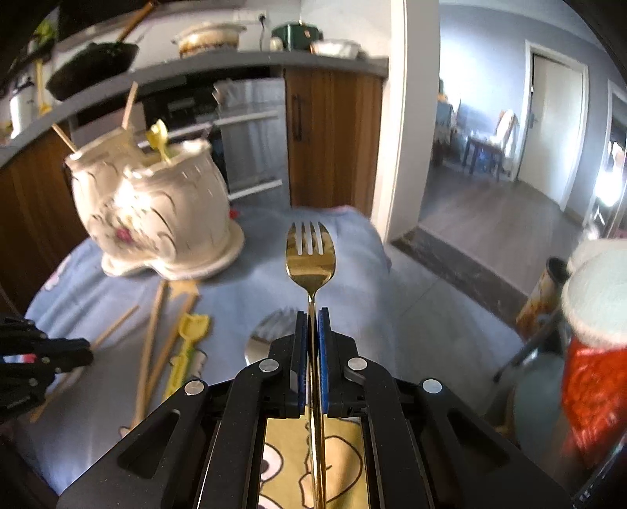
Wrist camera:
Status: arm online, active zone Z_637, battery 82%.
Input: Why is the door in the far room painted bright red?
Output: It isn't red; the door is white.
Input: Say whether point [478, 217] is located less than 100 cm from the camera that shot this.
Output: no
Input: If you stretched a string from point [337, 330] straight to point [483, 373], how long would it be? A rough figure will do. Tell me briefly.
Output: It comes to 75 cm.
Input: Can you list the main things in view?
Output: There is a fork held by a black gripper, a white ceramic holder, wooden sticks, a yellow toy-like utensil, a blue-grey cloth, a pan, cabinets and a door.
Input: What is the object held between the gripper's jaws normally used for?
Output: It is normally used for picking up and eating food.
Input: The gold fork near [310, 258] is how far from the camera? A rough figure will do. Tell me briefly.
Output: About 13 cm from the camera.
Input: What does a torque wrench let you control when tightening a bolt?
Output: It lets you control how much turning force is applied to the bolt.
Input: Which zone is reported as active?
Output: The active zone is Z_637.
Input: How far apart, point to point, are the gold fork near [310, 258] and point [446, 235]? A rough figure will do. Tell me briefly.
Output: approx 130 cm
